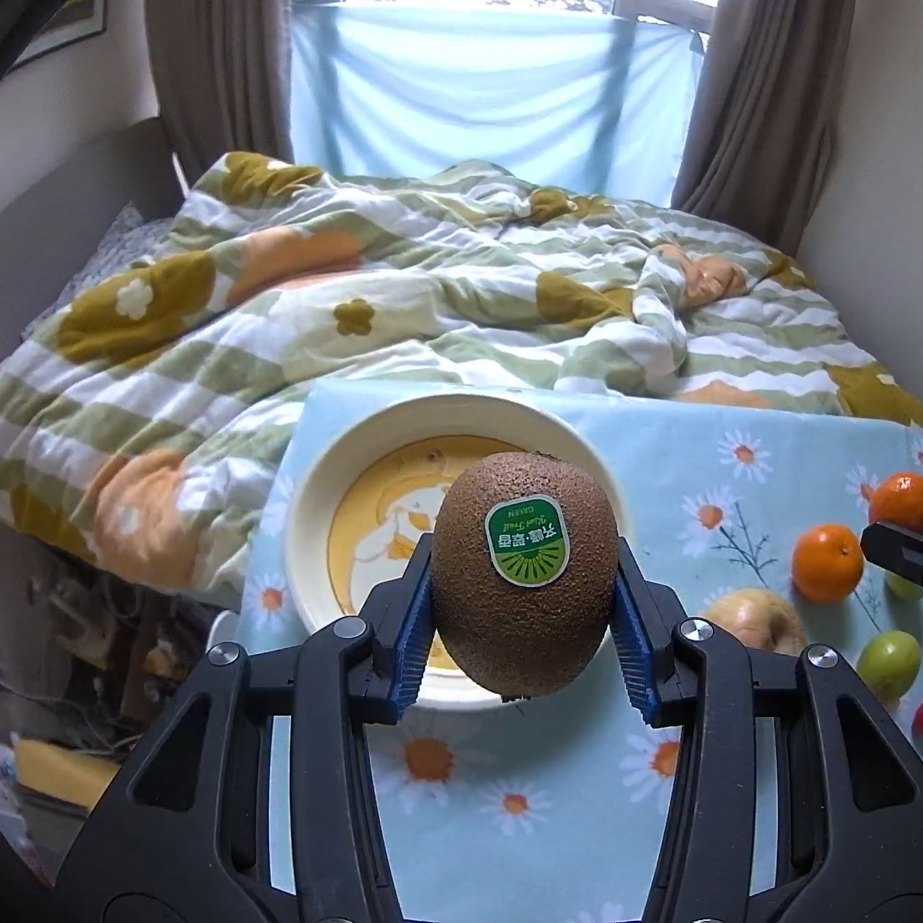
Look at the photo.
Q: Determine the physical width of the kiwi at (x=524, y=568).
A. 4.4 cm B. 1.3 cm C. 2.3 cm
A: A
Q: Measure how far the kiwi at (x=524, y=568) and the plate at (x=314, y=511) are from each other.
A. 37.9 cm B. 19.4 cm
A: B
